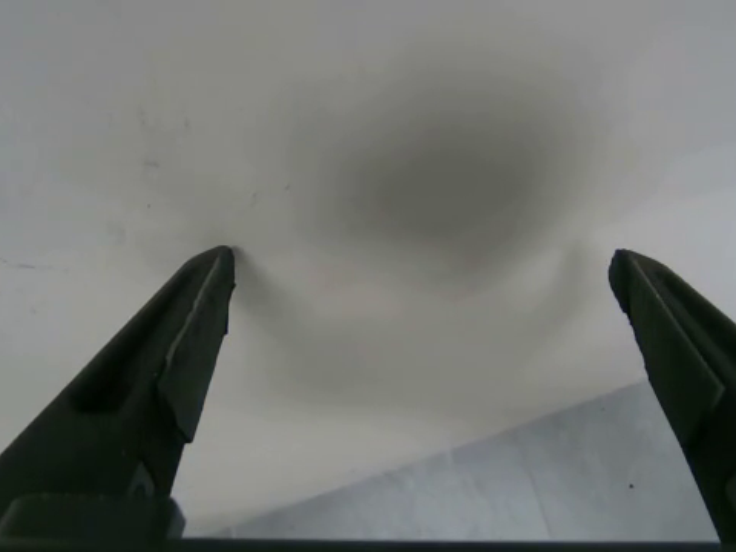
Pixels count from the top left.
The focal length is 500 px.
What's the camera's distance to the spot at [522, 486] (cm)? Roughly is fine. 69
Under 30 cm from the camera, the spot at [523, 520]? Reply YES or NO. NO
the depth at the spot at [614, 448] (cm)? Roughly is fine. 63
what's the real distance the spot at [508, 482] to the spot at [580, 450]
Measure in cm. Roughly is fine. 11
